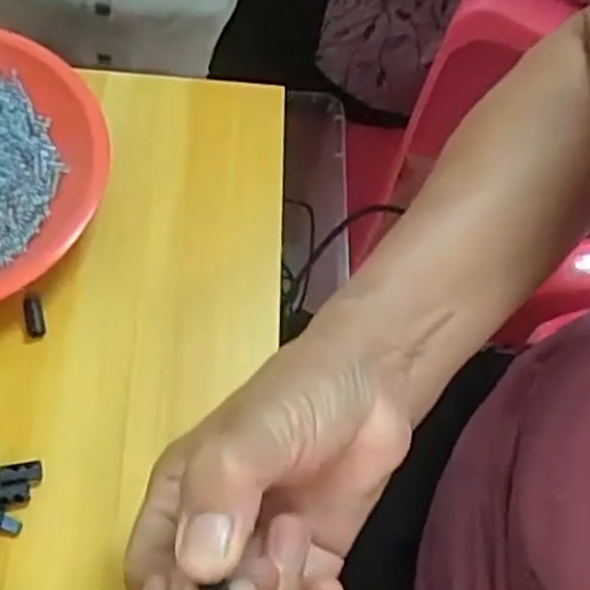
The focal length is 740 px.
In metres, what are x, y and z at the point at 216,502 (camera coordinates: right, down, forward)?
(-0.022, 0.059, 0.202)

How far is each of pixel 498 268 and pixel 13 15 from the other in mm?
419

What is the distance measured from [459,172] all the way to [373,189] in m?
0.451

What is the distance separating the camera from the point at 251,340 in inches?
18.34

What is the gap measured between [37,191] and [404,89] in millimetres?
396

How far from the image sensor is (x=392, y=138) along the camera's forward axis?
76.9 centimetres

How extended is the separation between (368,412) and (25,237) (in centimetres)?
21.4

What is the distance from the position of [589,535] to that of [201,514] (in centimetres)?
15.1

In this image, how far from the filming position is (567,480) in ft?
0.946

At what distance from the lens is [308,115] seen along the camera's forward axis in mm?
739

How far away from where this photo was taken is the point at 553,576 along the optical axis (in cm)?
29.3

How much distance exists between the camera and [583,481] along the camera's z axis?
0.277 metres

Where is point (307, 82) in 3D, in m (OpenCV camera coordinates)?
(0.010, -0.243, 0.917)

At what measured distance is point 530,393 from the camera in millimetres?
391

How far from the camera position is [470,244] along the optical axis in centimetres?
32.7

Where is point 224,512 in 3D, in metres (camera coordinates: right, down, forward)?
(-0.020, 0.062, 0.202)

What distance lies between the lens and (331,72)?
69.5cm
